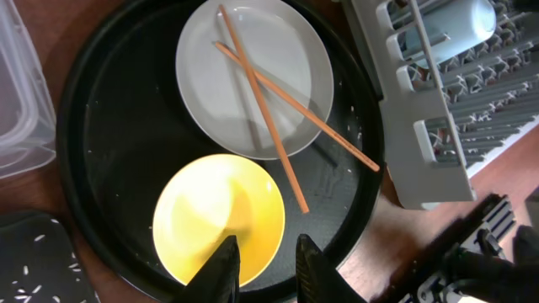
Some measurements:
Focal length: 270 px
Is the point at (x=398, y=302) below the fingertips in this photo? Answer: Yes
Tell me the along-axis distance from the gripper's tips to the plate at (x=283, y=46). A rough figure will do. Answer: 286mm
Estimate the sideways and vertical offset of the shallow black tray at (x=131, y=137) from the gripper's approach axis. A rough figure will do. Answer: Left: 131mm and down: 30mm
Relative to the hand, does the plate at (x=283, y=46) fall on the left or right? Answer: Right
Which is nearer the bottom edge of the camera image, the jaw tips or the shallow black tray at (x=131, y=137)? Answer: The jaw tips
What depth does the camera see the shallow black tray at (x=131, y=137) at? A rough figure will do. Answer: 260mm
